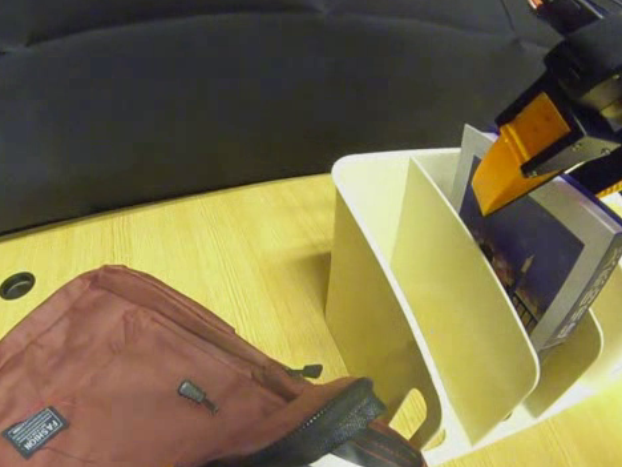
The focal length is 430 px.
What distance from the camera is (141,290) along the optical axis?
334 millimetres

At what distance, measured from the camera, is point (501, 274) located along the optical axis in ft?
1.087

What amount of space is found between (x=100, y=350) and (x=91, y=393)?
1.66 inches

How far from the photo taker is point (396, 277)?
466mm

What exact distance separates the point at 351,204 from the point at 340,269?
0.272ft

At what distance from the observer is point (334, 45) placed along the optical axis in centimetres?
49.0

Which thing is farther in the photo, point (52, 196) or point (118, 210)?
point (118, 210)

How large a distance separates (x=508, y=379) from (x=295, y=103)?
433 mm

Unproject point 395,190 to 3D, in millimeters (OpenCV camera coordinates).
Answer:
(83, -48, 409)

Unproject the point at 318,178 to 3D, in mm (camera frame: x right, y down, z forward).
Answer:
(15, -99, 684)

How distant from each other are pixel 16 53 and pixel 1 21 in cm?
5.1

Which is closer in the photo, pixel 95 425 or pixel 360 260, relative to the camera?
pixel 95 425

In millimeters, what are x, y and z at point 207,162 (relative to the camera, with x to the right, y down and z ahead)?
(-137, -113, 574)

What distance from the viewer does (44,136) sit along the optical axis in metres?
0.447

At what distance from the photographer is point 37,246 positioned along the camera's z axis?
552 mm

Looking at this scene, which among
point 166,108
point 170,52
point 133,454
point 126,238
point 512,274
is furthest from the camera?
point 126,238

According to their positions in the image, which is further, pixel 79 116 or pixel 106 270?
pixel 79 116

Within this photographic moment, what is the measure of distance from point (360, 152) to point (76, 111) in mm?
404

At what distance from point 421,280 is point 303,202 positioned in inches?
10.74

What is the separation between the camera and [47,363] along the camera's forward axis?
279mm

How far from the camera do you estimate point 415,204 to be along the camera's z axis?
1.328ft

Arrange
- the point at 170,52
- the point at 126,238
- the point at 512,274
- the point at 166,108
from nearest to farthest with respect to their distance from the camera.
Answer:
the point at 512,274
the point at 170,52
the point at 166,108
the point at 126,238

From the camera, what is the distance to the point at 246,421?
0.287 metres
